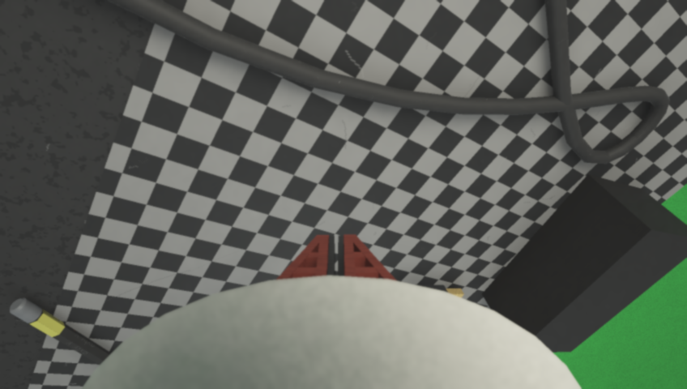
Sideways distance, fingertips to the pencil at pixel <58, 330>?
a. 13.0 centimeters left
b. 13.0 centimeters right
a
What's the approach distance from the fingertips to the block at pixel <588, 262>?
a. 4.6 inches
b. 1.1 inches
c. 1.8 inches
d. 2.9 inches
d
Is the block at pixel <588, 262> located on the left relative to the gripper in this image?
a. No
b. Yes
a
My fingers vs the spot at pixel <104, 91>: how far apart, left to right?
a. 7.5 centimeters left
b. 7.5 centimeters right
a
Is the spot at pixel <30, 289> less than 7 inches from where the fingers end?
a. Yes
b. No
a
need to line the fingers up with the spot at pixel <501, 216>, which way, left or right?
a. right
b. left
a
